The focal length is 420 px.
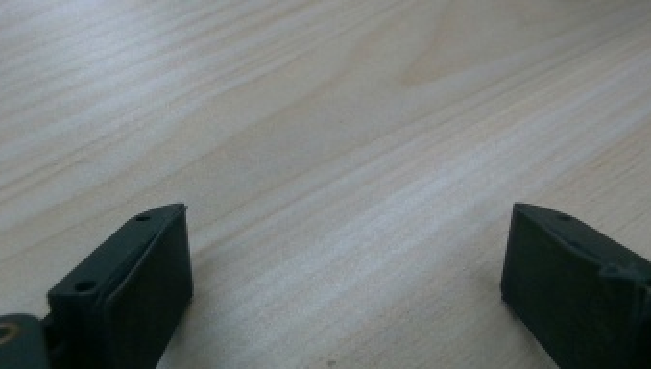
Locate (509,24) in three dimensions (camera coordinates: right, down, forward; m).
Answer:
(0.070, -0.061, 0.163)

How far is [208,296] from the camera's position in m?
0.10

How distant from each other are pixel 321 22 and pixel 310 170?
6.8 cm

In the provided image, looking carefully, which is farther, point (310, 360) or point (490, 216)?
point (490, 216)

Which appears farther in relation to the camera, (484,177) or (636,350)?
(484,177)

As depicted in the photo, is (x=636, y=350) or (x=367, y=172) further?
(x=367, y=172)

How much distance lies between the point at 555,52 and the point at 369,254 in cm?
10.8

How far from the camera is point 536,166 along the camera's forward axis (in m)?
0.13

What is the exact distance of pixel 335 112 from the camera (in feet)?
0.45

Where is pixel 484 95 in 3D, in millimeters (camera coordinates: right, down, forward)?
(54, -30, 143)

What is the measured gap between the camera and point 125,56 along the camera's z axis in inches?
5.78

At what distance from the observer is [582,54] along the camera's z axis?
6.10 inches

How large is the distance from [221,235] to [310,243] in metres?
0.02

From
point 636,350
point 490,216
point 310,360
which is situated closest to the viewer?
point 636,350

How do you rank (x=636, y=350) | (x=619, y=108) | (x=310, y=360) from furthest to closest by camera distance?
1. (x=619, y=108)
2. (x=310, y=360)
3. (x=636, y=350)

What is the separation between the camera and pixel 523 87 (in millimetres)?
146

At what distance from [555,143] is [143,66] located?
140mm

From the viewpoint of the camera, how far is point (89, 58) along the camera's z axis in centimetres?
14.6

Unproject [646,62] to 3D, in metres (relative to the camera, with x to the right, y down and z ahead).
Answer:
(0.116, -0.044, 0.154)

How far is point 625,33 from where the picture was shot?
162 millimetres

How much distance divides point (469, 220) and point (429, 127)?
0.110 ft

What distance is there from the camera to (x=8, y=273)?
0.339ft

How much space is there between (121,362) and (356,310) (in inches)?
2.27
